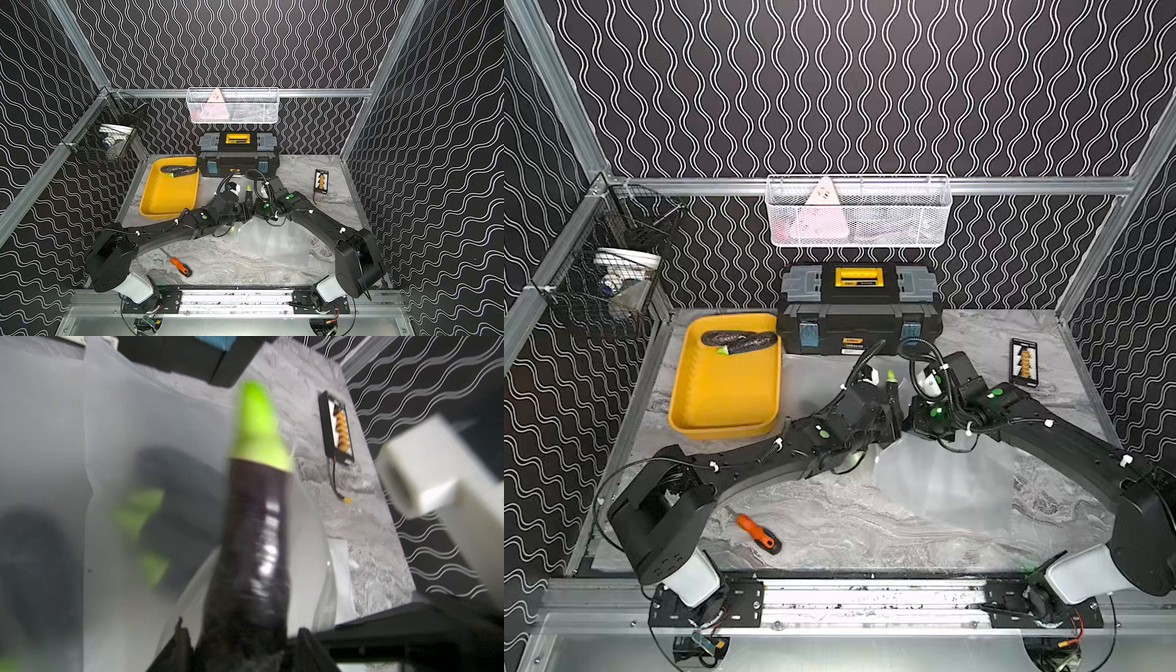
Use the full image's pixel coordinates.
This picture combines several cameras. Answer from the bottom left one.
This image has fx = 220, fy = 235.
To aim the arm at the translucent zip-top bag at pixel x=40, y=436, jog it 17 cm to the left and 6 cm up.
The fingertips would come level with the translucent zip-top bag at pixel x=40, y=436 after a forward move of 13 cm.
